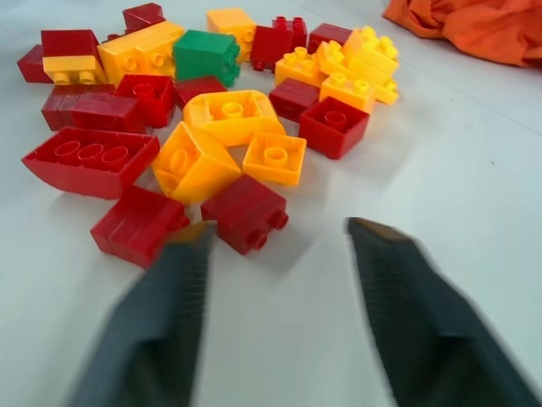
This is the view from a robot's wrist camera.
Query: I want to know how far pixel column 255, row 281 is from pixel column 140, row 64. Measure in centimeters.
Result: Around 16.6 centimeters, point to point.
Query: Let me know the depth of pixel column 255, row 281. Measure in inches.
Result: That's 5.5 inches.
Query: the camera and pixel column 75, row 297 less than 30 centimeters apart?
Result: yes
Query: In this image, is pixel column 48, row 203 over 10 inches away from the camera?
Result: no
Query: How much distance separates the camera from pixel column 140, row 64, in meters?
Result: 0.218 meters, roughly.
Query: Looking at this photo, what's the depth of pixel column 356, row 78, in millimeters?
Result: It's roughly 227 millimeters from the lens.
